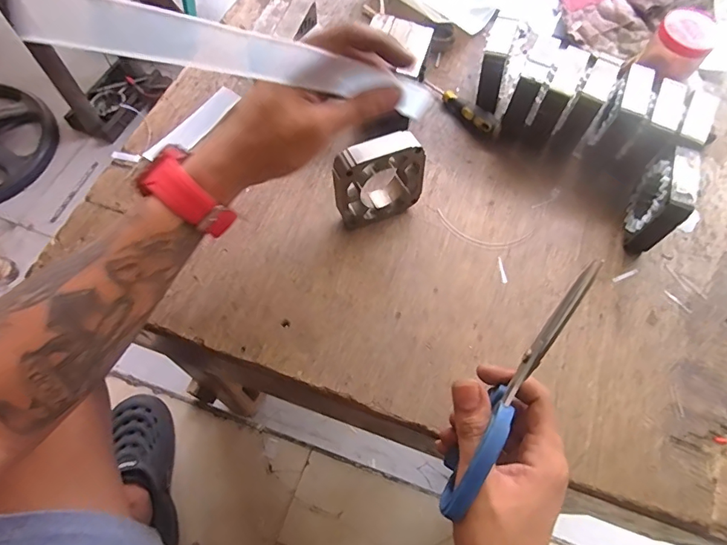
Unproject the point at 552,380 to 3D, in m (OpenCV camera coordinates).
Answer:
(0.161, 0.092, 0.388)

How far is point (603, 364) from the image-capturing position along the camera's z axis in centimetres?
39.7

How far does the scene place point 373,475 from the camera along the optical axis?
79.9 cm

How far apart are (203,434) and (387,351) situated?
571 mm

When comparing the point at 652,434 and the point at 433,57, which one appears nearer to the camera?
the point at 652,434

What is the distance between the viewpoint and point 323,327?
15.77 inches

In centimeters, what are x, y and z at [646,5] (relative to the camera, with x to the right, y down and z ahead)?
(34.6, -32.6, 55.4)

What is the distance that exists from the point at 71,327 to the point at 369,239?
0.811ft

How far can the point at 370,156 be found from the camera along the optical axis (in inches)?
14.94

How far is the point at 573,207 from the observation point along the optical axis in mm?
462

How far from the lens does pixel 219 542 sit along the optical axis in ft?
2.436

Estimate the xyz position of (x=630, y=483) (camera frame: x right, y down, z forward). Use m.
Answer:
(0.207, 0.164, 0.352)

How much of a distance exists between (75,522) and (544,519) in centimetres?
38.1

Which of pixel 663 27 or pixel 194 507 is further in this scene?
pixel 194 507

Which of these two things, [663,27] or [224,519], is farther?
[224,519]

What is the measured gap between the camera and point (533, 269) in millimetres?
428

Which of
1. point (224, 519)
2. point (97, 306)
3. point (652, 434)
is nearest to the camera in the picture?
point (97, 306)

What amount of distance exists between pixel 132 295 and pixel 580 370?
14.10 inches

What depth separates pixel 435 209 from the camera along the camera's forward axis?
457 mm

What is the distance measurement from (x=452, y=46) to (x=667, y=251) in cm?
33.5

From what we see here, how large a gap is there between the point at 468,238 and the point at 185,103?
1.117 ft

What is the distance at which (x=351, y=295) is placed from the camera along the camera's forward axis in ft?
1.361

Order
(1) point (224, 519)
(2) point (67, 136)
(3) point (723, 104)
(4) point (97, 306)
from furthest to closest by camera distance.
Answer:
(2) point (67, 136)
(1) point (224, 519)
(3) point (723, 104)
(4) point (97, 306)
